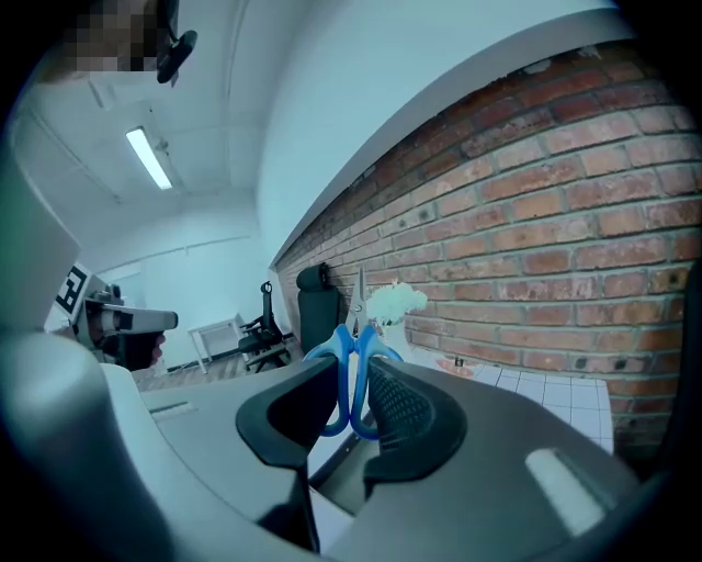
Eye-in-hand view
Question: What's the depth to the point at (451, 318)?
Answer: Close to 0.44 m.

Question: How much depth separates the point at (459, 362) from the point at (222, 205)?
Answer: I'd say 2.15 m.

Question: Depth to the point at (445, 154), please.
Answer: Depth: 0.34 m.

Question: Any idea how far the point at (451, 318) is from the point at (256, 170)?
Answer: approx 3.34 m

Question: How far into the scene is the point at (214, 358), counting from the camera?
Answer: Close to 2.32 m.

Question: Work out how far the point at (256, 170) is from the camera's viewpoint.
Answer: The camera is 2.33 m from the point at (256, 170).

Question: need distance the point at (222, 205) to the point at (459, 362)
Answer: Straight line: 3.90 m.

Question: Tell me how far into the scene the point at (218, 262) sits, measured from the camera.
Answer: The depth is 2.53 m.

